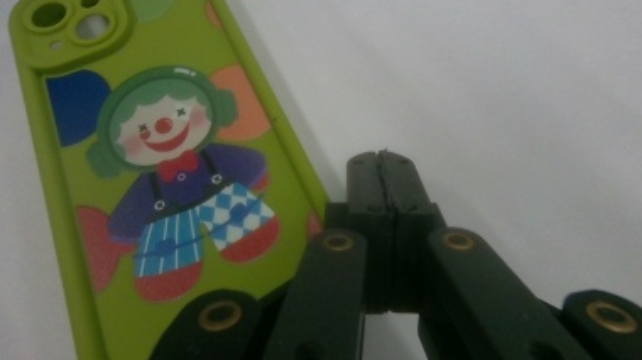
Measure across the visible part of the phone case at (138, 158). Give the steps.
True size ≈ 7.7 cm
Endpoints: (42, 178), (289, 127)
Size in the image = √((289 - 42)² + (178 - 127)²) = 252 px
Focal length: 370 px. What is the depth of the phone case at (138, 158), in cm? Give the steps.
Depth = focal length · true size / size in the image = 370 · 7.7 / 252 = 11.3 cm
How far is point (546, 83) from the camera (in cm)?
14.1
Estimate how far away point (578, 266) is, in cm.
11.5
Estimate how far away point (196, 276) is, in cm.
9.6
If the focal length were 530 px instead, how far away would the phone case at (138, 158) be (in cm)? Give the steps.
Depth = focal length · true size / size in the image = 530 · 7.7 / 252 = 16.2 cm
